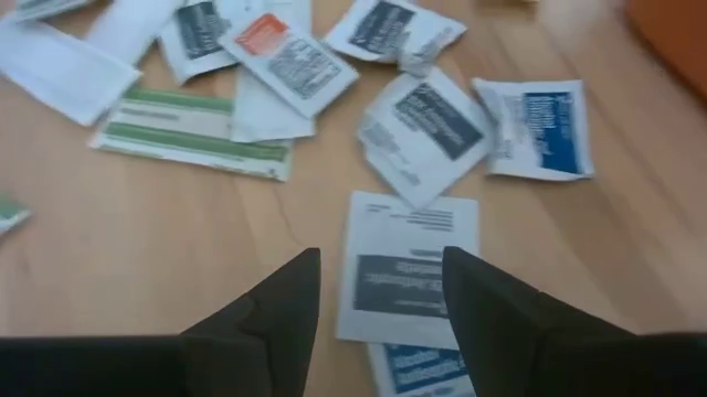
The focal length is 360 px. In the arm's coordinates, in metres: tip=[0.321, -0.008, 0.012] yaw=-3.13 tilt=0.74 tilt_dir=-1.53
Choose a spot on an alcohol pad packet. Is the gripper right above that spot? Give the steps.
Alcohol pad packet: pixel (301, 70)
Where the gripper would land: (381, 275)
Offset right in the image ≈ -0.033 m
Offset up in the image ≈ 0.089 m
Image right, in the arm's axes = (cos(yaw), sin(yaw)) = (cos(-3.13), sin(-3.13)) = (-1.000, -0.012)
Image up, in the arm's axes = (-sin(yaw), cos(yaw)) = (0.012, -1.000)
Move = offset right × image right + offset up × image up = -0.033 × (-1.000, -0.012) + 0.089 × (0.012, -1.000) = (0.034, -0.089) m
Goal = tip + move = (0.321, -0.008) + (0.034, -0.089) = (0.355, -0.097) m
Distance to move = √(0.034² + (-0.089)²) = 0.095 m
Lined up (within 0.02 m)? 0.095 ≥ 0.02, so no
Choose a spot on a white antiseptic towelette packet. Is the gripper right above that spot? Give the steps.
White antiseptic towelette packet: pixel (399, 236)
Where the gripper would land: (381, 275)
Offset right in the image ≈ 0.007 m
Offset up in the image ≈ 0.015 m
Image right, in the arm's axes = (cos(yaw), sin(yaw)) = (cos(-3.13), sin(-3.13)) = (-1.000, -0.012)
Image up, in the arm's axes = (-sin(yaw), cos(yaw)) = (0.012, -1.000)
Move = offset right × image right + offset up × image up = 0.007 × (-1.000, -0.012) + 0.015 × (0.012, -1.000) = (-0.007, -0.015) m
Goal = tip + move = (0.321, -0.008) + (-0.007, -0.015) = (0.314, -0.023) m
Distance to move = √((-0.007)² + (-0.015)²) = 0.017 m
Lined up (within 0.02 m)? 0.017 < 0.02, so yes
